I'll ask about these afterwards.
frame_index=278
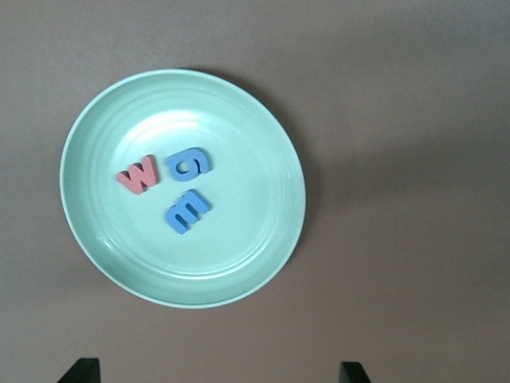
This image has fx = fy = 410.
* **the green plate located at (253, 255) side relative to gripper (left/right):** right
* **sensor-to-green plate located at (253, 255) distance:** 35 centimeters
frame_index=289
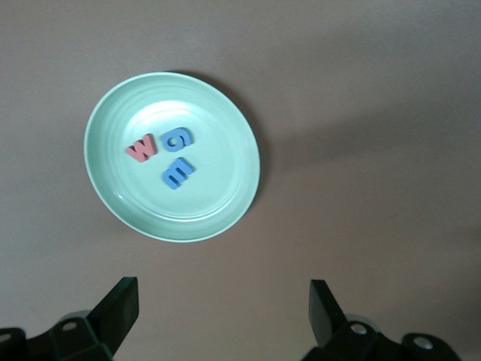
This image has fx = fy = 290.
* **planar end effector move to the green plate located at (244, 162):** 1 centimeter to the right, then 7 centimeters up
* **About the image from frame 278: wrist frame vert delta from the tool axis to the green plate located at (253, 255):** 2 centimeters up
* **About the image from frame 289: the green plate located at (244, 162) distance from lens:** 33 centimeters
